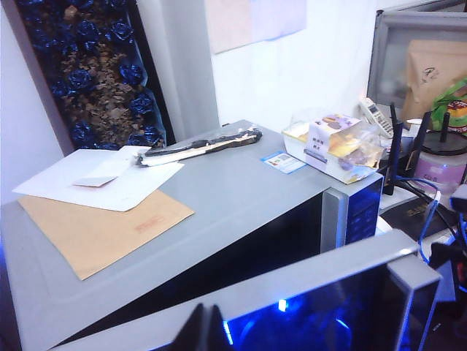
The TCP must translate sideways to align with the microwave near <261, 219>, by 0.033 meters right.
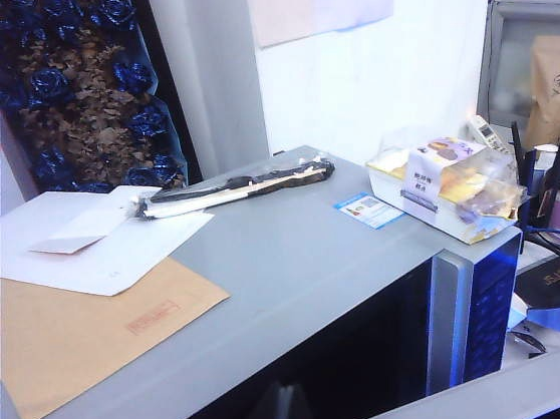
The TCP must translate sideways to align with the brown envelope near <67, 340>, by 0.173 meters left.
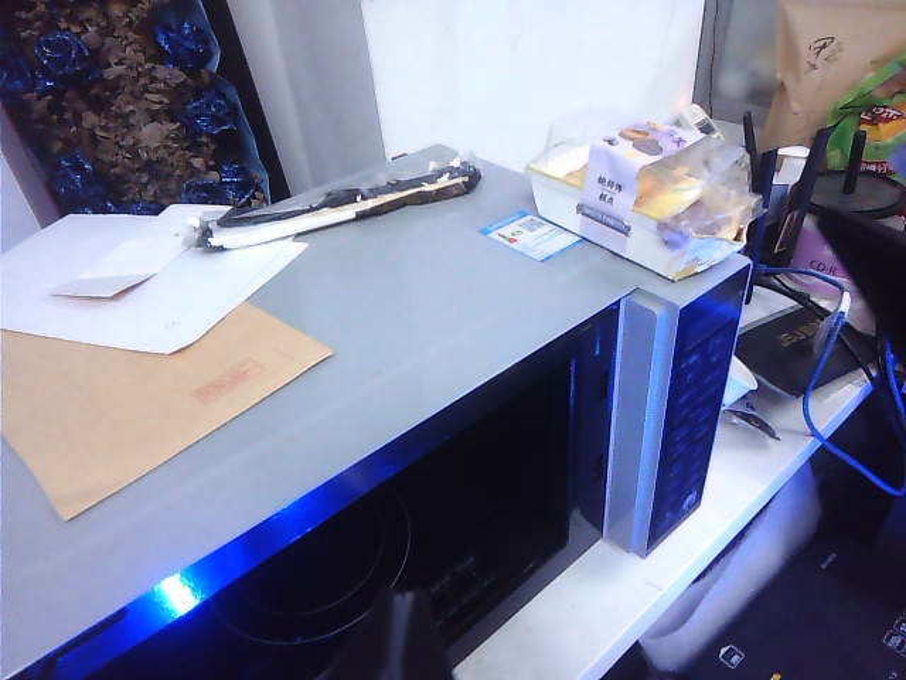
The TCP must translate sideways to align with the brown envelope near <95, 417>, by 0.176 meters left.
